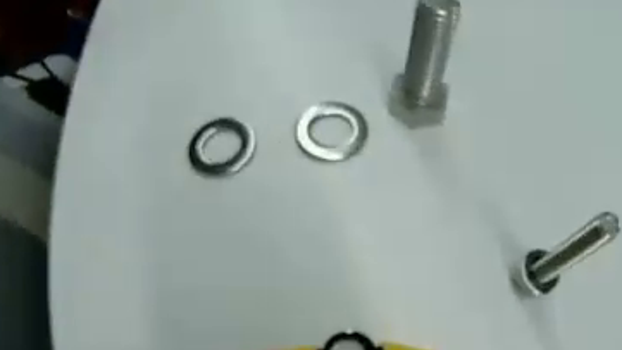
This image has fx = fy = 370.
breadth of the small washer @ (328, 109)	0.035 m
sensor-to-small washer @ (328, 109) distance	0.190 m
